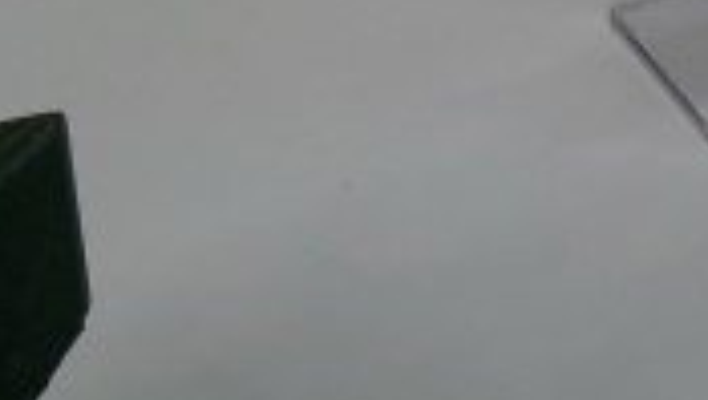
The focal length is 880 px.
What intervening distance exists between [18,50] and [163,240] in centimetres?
6.9

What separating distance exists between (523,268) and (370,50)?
0.073m

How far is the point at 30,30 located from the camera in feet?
0.742

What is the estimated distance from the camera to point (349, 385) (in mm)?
174

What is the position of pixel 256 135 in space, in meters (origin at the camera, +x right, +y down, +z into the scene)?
(-0.022, -0.016, 0.210)

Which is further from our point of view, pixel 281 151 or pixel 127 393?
pixel 281 151

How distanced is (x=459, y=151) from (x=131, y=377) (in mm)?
88

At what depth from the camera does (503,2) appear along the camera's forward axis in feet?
0.792

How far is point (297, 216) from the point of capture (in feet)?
0.645

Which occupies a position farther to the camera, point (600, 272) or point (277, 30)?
point (277, 30)

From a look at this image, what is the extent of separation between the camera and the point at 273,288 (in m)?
0.186

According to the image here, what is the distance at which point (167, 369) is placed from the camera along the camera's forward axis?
0.174 m

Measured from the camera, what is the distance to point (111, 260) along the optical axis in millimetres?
189

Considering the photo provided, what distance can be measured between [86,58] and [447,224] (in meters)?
0.099

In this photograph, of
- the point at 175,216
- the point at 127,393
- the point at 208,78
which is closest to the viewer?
the point at 127,393

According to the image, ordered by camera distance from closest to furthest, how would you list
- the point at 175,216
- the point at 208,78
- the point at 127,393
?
the point at 127,393
the point at 175,216
the point at 208,78

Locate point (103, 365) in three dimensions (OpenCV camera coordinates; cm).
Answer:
(-4.7, 3.1, 17.5)

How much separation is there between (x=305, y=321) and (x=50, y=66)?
94 millimetres

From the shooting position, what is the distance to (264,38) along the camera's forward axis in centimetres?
22.8

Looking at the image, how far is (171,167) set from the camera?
0.666 ft

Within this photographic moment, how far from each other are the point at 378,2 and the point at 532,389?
0.116 m

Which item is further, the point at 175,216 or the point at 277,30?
the point at 277,30

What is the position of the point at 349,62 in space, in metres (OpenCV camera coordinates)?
(-0.001, -0.036, 0.225)
